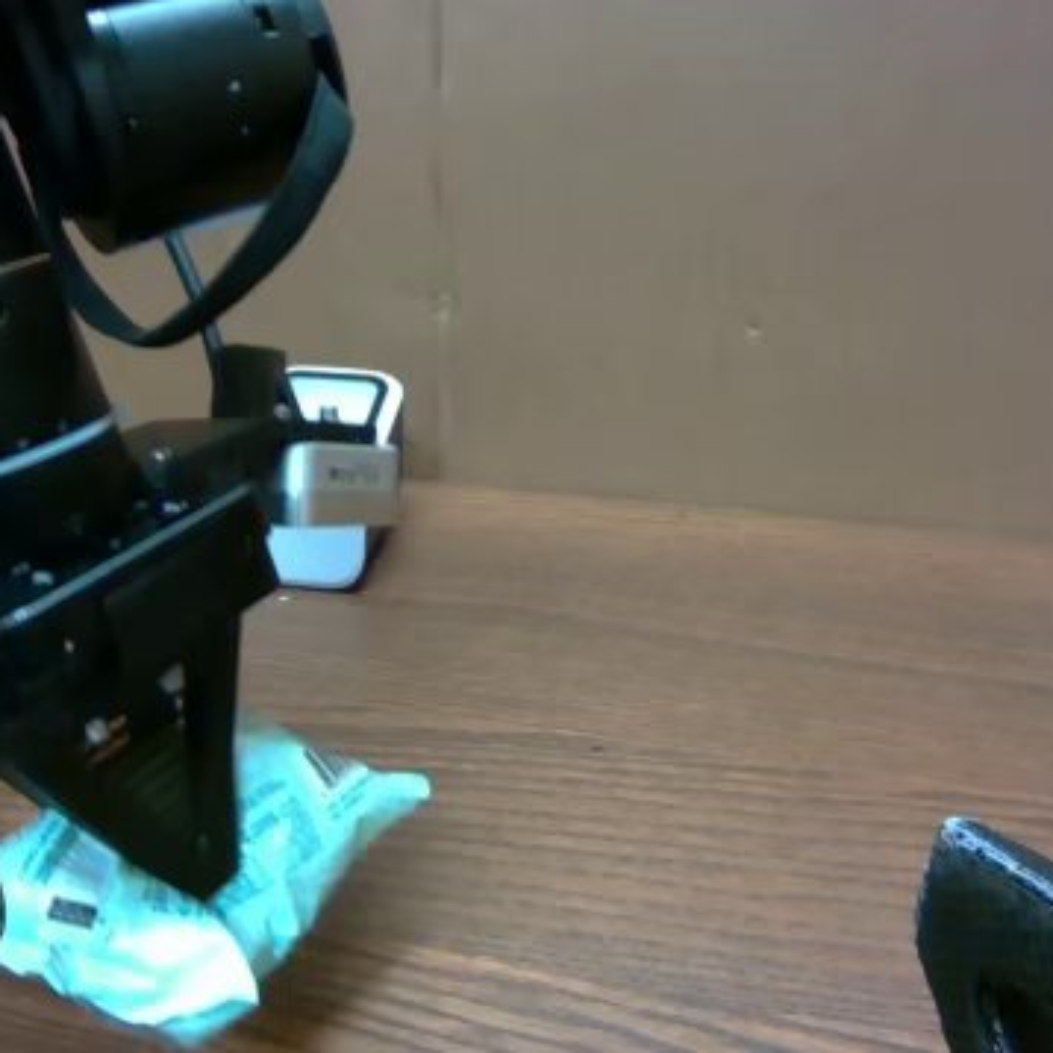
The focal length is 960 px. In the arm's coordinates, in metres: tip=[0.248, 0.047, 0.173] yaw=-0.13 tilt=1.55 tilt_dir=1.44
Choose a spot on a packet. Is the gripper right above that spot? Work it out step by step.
Packet: pixel (272, 848)
Where the gripper would land: below the image
Offset right in the image ≈ -0.046 m
Offset up in the image ≈ 0.116 m
Image right, in the arm's axes = (cos(yaw), sin(yaw)) = (cos(-0.13), sin(-0.13)) = (0.992, -0.130)
Image up, in the arm's axes = (-sin(yaw), cos(yaw)) = (0.130, 0.992)
Move = offset right × image right + offset up × image up = -0.046 × (0.992, -0.130) + 0.116 × (0.130, 0.992) = (-0.031, 0.121) m
Target = tip + move = (0.248, 0.047) + (-0.031, 0.121) = (0.217, 0.168) m
Distance to move = √((-0.031)² + 0.121²) = 0.125 m
Lined up (within 0.02 m)? 0.125 ≥ 0.02, so no
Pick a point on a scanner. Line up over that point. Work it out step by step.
Scanner: pixel (330, 480)
Where the gripper would land: below the image
Offset right in the image ≈ -0.032 m
Offset up in the image ≈ 0.162 m
Image right, in the arm's axes = (cos(yaw), sin(yaw)) = (cos(-0.13), sin(-0.13)) = (0.992, -0.130)
Image up, in the arm's axes = (-sin(yaw), cos(yaw)) = (0.130, 0.992)
Move = offset right × image right + offset up × image up = -0.032 × (0.992, -0.130) + 0.162 × (0.130, 0.992) = (-0.011, 0.165) m
Target = tip + move = (0.248, 0.047) + (-0.011, 0.165) = (0.237, 0.212) m
Distance to move = √((-0.011)² + 0.165²) = 0.165 m
Lined up before moving (within 0.02 m)? 0.165 ≥ 0.02, so no
